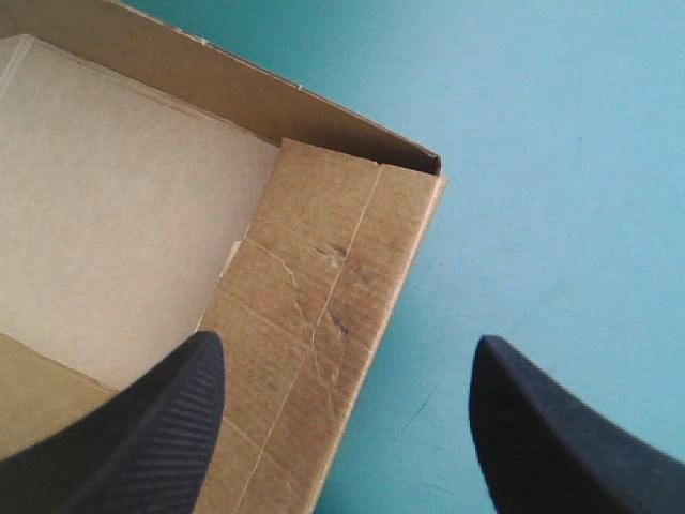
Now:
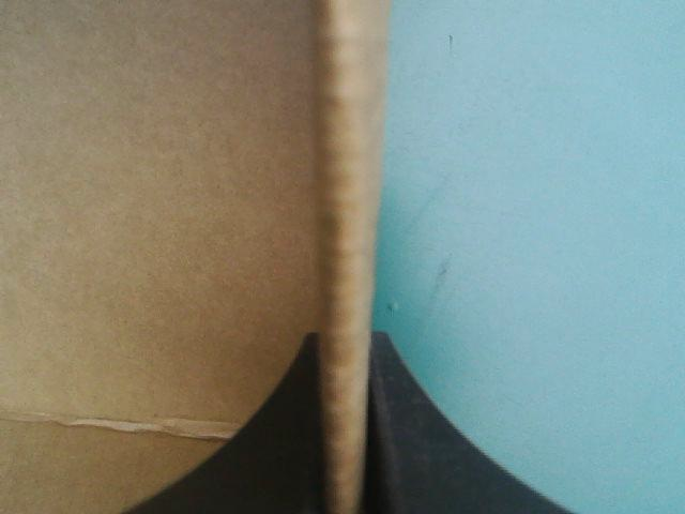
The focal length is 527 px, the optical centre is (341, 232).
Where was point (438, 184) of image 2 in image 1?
[548, 283]
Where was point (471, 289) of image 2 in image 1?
hidden
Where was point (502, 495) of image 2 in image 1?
on the gripper
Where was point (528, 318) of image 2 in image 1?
hidden
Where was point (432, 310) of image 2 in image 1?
hidden
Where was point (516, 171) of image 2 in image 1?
[630, 281]
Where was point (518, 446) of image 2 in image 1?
out of view
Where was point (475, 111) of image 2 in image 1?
[595, 213]
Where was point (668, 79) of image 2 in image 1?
out of view
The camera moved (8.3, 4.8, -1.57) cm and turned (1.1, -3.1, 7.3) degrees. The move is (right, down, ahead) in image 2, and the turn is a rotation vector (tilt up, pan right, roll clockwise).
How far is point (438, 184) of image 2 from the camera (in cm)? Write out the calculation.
In image 1: (548, 283)
Lens distortion: small
Without the rotation = (548, 283) rotated by (-1.1, 3.1, -7.3) degrees = (588, 265)
Disparity in x = 588 - 438 = 150 px
Pixels from centre = 588 - 341 = 247 px
Depth = (focal length * move right - pixels from centre * move ahead) / disparity = (527 * 8.3 - 247 * (-1.57)) / 150 = (4374.1 - (-387.79)) / 150 = 4761.89 / 150 = 31.7 cm
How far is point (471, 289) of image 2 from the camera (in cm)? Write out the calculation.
In image 1: hidden, so can't triangulate
Depth by eye ~ 31.3 cm
